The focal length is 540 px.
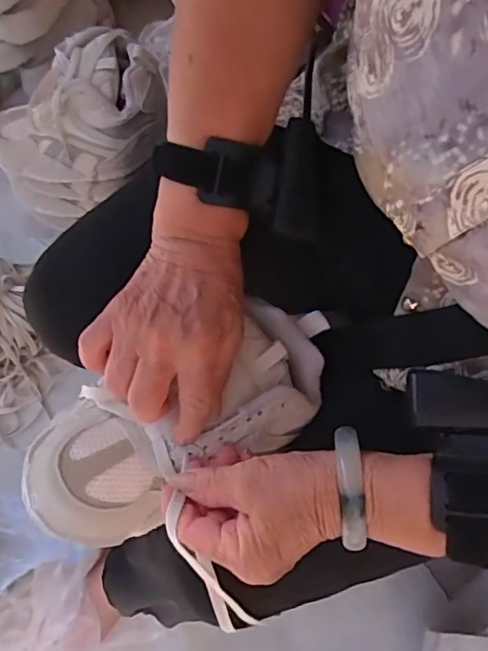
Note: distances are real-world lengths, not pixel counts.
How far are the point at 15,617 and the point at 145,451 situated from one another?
44.4 cm

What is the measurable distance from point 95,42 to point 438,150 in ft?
1.460

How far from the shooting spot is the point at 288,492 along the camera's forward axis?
0.289m

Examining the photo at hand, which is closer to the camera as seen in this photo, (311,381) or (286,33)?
(286,33)

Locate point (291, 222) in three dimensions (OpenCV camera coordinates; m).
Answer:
(0.029, -0.063, 0.337)

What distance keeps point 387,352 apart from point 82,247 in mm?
259

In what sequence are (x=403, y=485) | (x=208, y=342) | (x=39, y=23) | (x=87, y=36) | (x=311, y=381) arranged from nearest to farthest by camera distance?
(x=403, y=485) < (x=208, y=342) < (x=311, y=381) < (x=87, y=36) < (x=39, y=23)

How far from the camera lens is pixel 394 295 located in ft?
1.064

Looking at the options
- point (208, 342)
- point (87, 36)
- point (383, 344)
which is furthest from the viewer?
point (87, 36)

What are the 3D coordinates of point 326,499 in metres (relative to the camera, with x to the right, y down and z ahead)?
(0.043, 0.091, 0.285)

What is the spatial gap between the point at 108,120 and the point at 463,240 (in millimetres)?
400

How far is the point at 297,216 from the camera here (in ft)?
1.101

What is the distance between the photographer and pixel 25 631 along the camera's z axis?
0.638 metres

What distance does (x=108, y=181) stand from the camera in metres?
0.554

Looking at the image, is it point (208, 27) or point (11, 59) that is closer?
point (208, 27)

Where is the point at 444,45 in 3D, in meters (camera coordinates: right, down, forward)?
(0.073, -0.102, 0.201)

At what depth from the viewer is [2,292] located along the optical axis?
72.5cm

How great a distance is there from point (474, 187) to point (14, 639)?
697 mm

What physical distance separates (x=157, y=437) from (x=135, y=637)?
0.474 metres

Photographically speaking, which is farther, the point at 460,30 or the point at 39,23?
the point at 39,23

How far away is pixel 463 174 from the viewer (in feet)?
0.669

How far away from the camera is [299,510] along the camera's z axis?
28.6 cm

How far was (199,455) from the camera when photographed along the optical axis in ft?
1.165
